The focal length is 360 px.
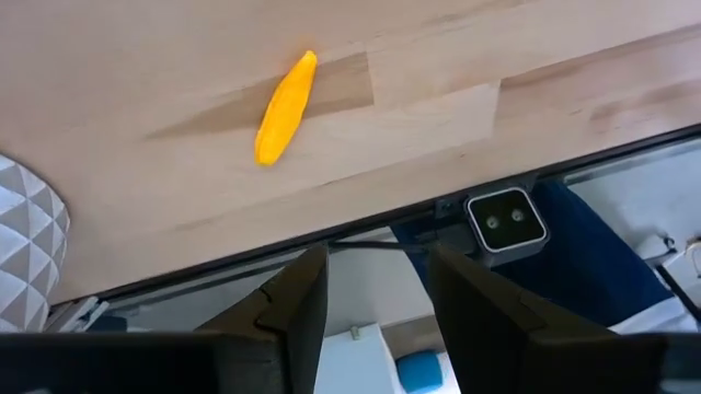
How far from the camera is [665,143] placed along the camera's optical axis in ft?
0.930

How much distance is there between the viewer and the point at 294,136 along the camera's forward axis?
0.639 feet

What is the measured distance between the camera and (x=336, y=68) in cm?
16.9

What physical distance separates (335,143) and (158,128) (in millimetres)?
92

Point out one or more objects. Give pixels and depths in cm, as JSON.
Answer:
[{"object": "bare wooden table", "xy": [438, 100], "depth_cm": 19.9}]

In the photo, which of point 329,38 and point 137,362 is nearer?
point 137,362

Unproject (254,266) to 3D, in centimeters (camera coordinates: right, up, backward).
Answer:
(-8.2, -5.6, -29.6)

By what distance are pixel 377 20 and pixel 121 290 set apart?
279mm

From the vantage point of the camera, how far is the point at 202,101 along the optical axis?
0.167 meters

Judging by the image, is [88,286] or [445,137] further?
[88,286]

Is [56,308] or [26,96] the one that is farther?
[56,308]

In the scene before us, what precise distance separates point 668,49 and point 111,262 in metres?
0.383

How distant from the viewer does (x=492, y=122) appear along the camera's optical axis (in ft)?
0.728

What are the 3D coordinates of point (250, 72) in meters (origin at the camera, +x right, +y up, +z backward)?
(-0.047, 0.058, -0.162)

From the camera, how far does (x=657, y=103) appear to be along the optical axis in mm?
242

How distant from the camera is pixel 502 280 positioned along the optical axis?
80 millimetres

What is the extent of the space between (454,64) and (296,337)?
163 mm

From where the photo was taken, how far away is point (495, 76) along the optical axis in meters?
0.193
